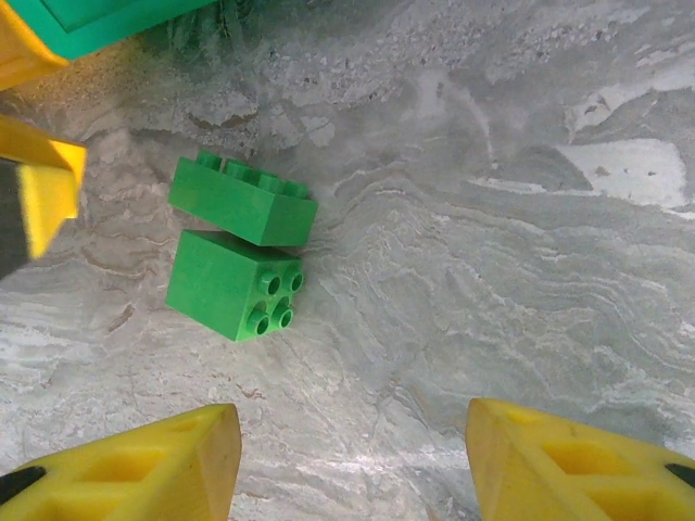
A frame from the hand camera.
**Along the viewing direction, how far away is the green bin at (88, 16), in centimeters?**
17.0

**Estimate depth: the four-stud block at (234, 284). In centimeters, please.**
15.5

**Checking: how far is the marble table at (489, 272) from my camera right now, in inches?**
5.8

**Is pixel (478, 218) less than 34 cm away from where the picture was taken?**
Yes.

